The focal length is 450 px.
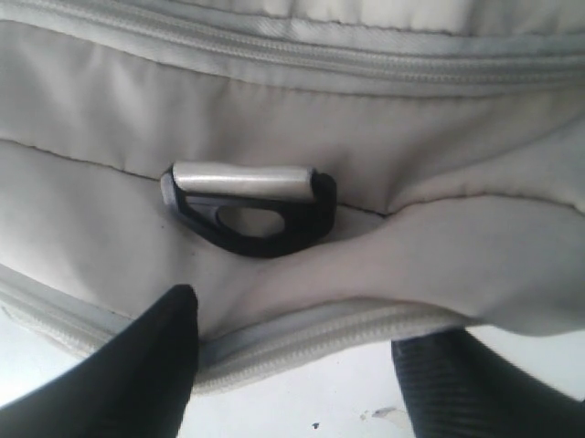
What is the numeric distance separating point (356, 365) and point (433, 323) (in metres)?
0.19

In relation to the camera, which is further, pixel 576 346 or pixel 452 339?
pixel 576 346

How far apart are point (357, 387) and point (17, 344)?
261mm

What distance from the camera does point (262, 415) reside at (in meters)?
0.29

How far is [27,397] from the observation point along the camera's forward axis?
0.07 m

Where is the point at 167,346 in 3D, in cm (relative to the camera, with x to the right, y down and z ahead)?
(-2.6, 3.1, 9.4)

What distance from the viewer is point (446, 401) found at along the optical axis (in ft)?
0.28

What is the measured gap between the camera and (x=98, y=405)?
67mm

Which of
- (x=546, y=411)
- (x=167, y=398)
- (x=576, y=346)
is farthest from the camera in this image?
(x=576, y=346)

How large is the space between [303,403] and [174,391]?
0.667 ft

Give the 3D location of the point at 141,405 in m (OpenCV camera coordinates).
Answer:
(-0.026, 0.036, 0.080)

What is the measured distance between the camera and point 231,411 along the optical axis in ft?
0.96

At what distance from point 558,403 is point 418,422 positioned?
0.130 ft

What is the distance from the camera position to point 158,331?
91 mm

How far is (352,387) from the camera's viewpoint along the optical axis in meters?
0.27

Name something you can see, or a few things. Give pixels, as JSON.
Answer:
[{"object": "metal bar", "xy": [243, 180]}]

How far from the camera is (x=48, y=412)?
65 mm

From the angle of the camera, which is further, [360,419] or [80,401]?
[360,419]
